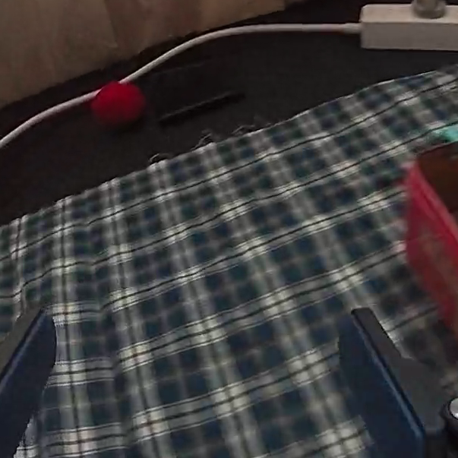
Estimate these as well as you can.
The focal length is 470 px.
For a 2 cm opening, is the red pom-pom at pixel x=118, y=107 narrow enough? No.
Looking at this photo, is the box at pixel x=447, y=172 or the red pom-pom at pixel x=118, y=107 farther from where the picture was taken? red pom-pom
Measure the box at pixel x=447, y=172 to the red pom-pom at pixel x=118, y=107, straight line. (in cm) 26.8
